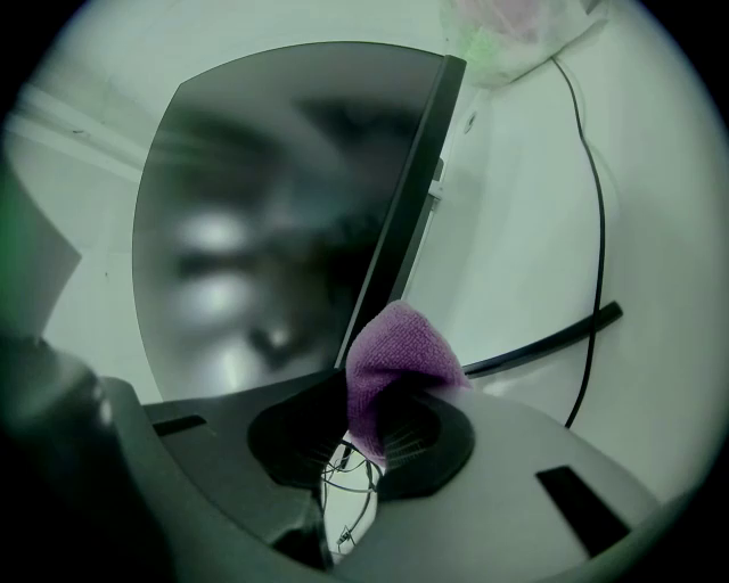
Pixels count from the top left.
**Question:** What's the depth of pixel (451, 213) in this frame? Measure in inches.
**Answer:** 14.1 in.

